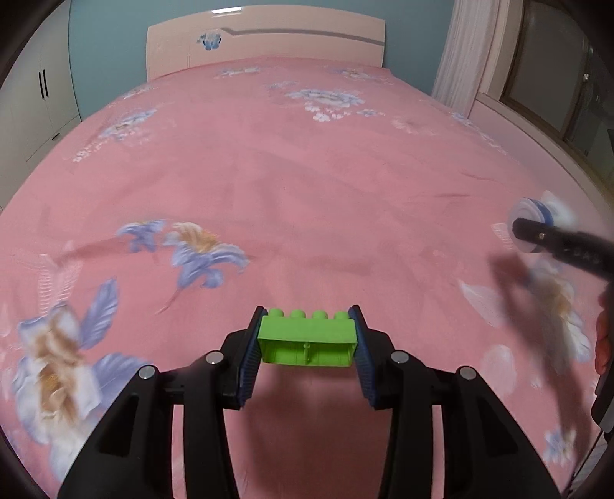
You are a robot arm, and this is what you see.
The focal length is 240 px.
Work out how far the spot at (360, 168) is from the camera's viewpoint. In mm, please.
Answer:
300 millimeters
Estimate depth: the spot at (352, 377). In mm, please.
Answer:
143 millimeters
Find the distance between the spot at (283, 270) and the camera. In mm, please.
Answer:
188 millimeters
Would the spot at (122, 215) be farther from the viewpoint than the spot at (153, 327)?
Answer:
yep
